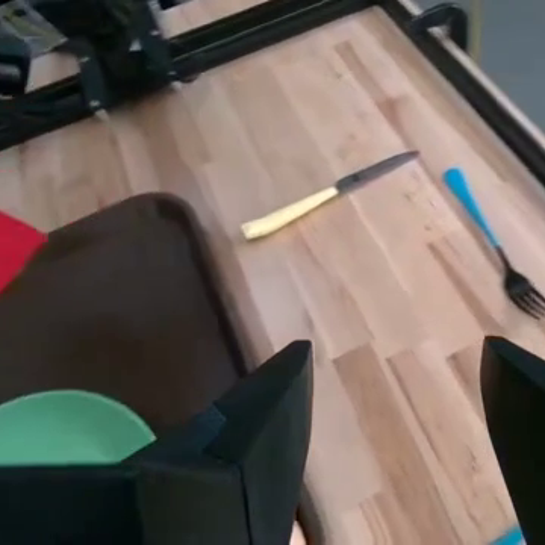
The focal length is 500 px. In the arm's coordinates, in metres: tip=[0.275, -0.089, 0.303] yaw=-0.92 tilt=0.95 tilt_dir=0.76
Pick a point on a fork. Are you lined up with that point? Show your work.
Fork: at (523, 292)
Going straight down, the gripper lands at: (429, 528)
Error right in the picture: about 0.102 m
Error up in the picture: about 0.190 m
Picture right, in the arm's axes = (cos(yaw), sin(yaw)) = (cos(-0.92), sin(-0.92)) = (0.606, -0.796)
Picture up, in the arm's axes = (-sin(yaw), cos(yaw)) = (0.796, 0.606)
Move = error right * picture right + error up * picture up = 0.102 * (0.606, -0.796) + 0.190 * (0.796, 0.606) = (0.213, 0.034) m
Target = tip + move = (0.275, -0.089) + (0.213, 0.034) = (0.488, -0.055) m
Length of the move = sqrt(0.213^2 + 0.034^2) = 0.216 m
Lined up (within 0.02 m)? 0.216 >= 0.02, so no
